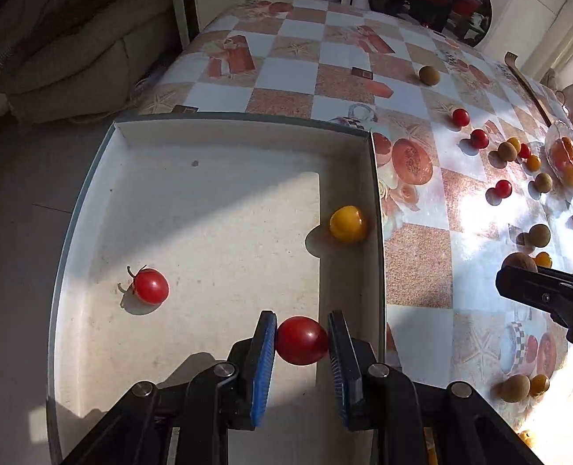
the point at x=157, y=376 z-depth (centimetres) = 14
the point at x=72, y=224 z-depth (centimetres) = 14
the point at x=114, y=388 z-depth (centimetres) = 13
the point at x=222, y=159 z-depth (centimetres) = 21
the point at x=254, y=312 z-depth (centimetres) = 16
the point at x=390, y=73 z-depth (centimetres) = 27
